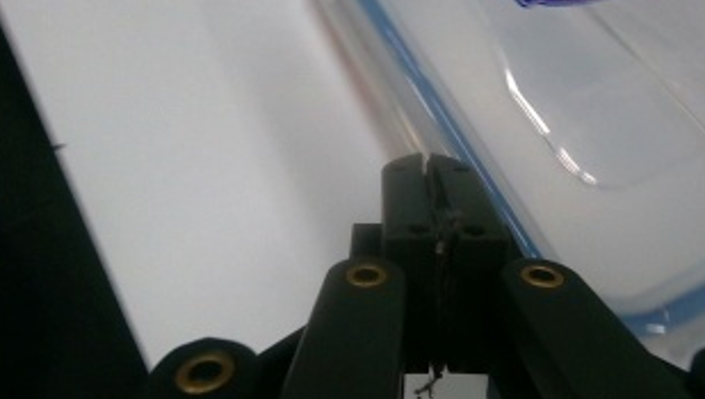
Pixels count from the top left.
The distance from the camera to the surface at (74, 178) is 18.9 cm.
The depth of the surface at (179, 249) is 17.4 cm.
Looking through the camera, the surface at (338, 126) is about 19.2 cm away.
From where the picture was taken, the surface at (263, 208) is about 17.8 cm away.
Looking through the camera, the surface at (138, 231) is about 17.8 cm away.
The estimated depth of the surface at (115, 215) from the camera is 18.1 cm.
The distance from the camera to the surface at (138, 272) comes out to 17.1 cm.
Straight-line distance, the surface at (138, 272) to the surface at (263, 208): 4.6 cm.
